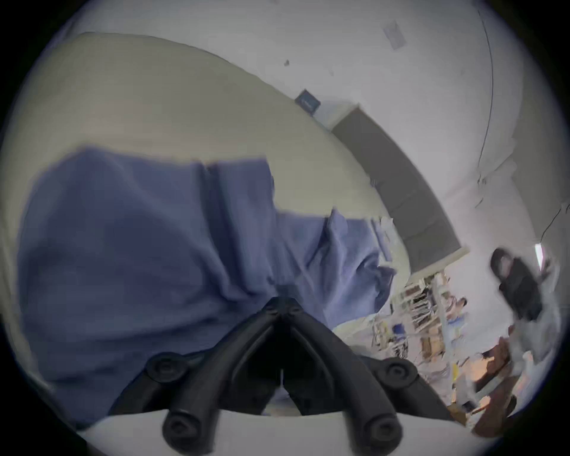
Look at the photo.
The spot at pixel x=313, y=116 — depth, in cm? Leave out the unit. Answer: 107.7
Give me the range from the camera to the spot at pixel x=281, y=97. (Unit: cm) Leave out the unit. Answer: 68.4
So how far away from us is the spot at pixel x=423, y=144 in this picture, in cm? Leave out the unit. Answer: 108.1
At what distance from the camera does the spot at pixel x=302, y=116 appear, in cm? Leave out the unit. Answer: 68.8
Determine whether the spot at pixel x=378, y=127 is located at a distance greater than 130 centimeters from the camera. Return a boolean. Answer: false
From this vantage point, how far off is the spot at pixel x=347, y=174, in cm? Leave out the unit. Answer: 59.5
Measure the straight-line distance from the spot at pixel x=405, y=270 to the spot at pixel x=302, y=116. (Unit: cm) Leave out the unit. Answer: 83.2
